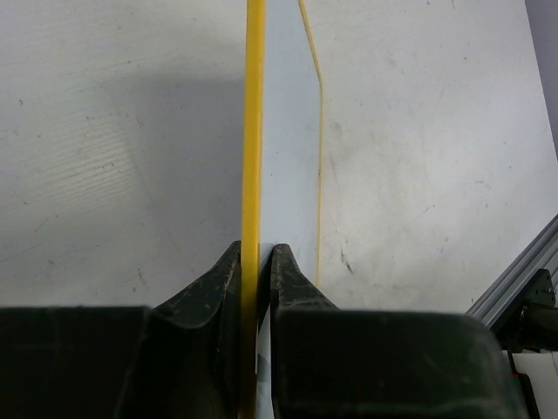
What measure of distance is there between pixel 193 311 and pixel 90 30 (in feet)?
0.743

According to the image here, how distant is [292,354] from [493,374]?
2.2 cm

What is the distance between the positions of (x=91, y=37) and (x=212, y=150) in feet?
0.354

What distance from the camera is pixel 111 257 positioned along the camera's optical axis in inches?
9.15

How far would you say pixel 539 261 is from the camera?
1.797 ft

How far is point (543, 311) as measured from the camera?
0.483 meters

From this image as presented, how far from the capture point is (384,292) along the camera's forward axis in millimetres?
368

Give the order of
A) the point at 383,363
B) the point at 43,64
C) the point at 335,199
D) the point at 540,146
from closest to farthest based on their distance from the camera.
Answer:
the point at 383,363 < the point at 43,64 < the point at 335,199 < the point at 540,146

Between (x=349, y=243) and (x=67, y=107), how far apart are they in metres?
0.261

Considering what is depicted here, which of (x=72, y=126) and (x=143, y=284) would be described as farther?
(x=143, y=284)

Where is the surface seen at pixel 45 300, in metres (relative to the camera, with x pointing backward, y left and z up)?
(-0.214, 0.143, -0.055)

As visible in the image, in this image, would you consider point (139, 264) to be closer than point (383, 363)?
No

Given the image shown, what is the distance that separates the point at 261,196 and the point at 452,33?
1.428ft

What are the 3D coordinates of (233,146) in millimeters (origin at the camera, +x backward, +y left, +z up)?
(-277, 32, 54)

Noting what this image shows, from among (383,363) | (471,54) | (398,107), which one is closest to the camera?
(383,363)

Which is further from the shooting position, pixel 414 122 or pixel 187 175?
pixel 414 122

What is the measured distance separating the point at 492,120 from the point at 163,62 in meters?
0.445

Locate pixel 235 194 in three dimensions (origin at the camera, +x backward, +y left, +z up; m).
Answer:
(-0.278, 0.030, 0.015)

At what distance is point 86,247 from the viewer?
225 mm

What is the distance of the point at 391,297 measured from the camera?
37.3 centimetres

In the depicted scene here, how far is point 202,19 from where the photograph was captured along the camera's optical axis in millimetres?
262

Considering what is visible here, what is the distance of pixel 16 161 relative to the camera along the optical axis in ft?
0.673

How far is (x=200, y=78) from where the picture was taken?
262 millimetres
